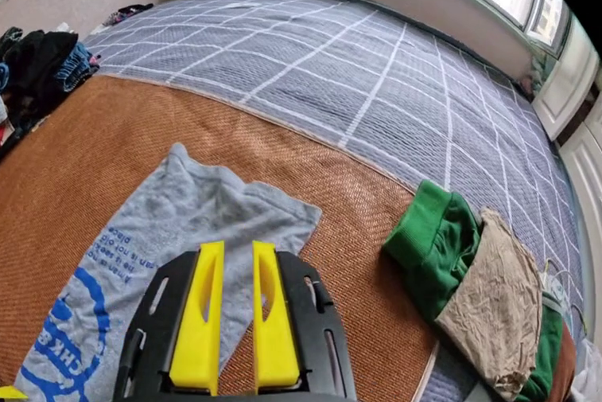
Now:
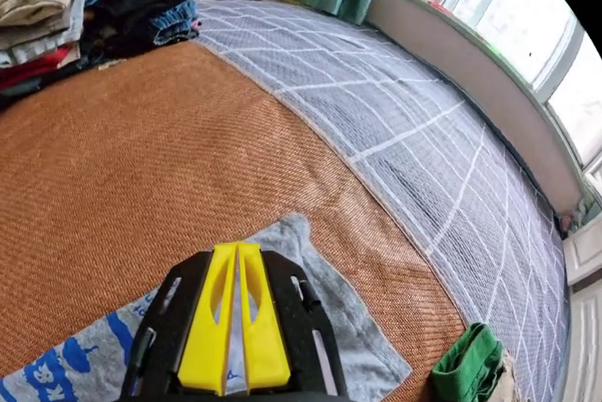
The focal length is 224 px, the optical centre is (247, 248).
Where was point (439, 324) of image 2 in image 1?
[375, 199]
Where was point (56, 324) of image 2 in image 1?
[50, 309]
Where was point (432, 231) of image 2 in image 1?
[342, 125]
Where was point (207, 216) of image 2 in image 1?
[129, 192]
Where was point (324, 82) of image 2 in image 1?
[210, 53]
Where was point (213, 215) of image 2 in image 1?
[133, 189]
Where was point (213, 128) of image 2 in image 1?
[122, 132]
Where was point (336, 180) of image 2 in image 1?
[228, 122]
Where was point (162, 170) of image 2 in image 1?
[93, 177]
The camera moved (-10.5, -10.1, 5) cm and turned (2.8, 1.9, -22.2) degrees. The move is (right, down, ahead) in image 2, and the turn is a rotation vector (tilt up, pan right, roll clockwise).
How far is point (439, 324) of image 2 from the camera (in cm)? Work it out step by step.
Same point in image 1: (375, 199)
Lens distortion: too large to triangulate
Estimated depth ≈ 26.3 cm
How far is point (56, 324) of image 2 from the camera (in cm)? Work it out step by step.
Same point in image 1: (50, 309)
Lens distortion: too large to triangulate
Estimated depth ≈ 19.4 cm
